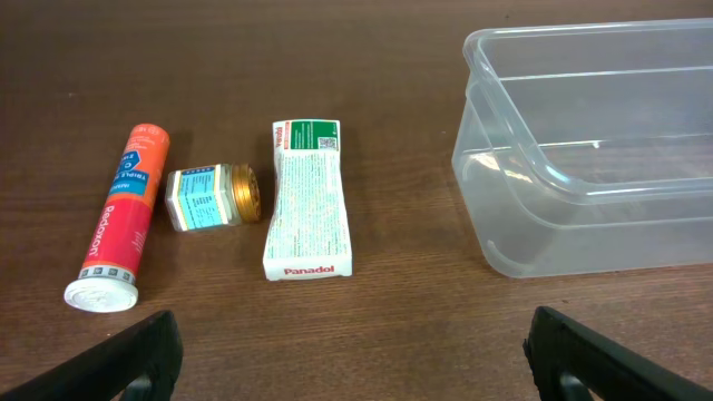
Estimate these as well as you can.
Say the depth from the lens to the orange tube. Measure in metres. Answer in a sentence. From where the picture was taken, the orange tube is about 0.218 metres away.
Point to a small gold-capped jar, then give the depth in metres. (212,197), 0.220 metres
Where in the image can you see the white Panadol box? (309,198)
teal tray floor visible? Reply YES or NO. NO
